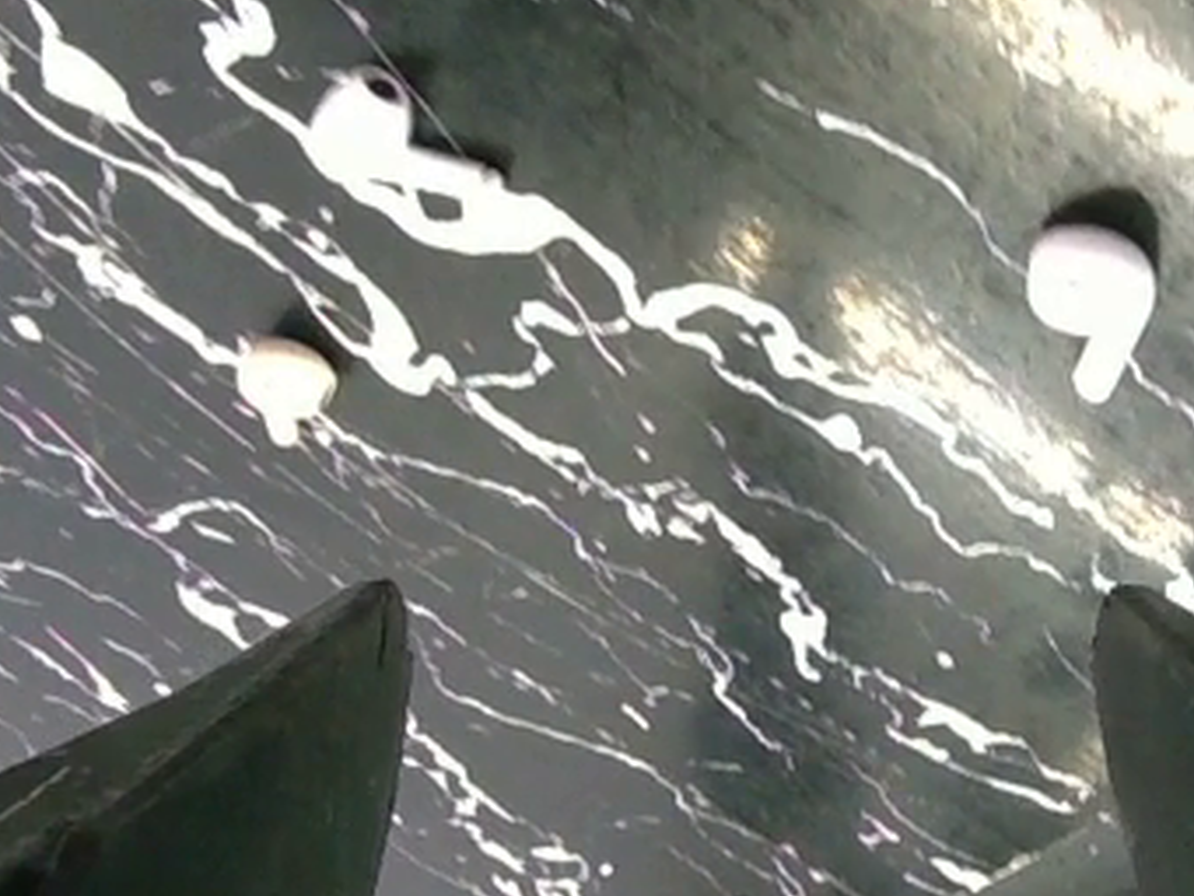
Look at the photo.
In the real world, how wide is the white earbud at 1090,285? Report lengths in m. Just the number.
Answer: 0.017
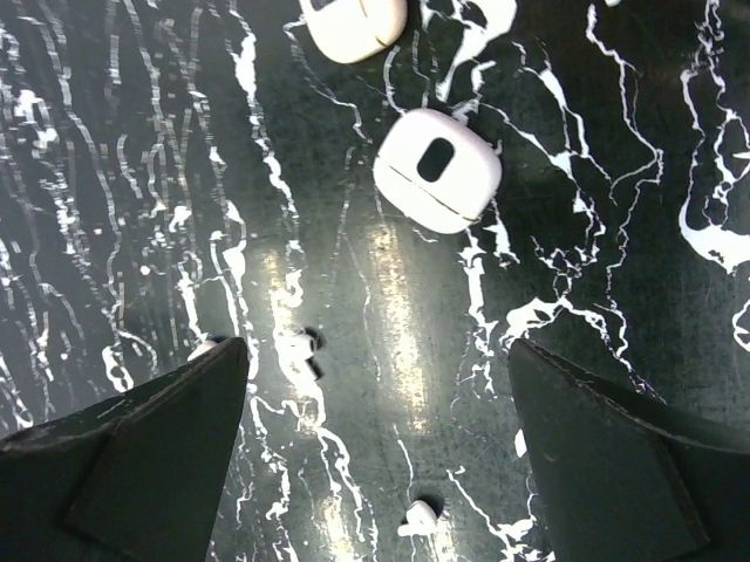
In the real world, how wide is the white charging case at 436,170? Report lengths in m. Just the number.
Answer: 0.053
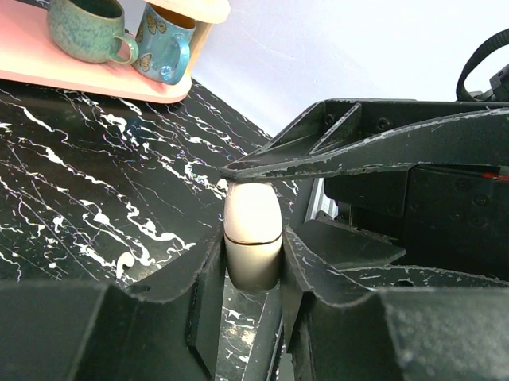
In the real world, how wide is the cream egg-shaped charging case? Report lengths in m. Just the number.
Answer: 0.022
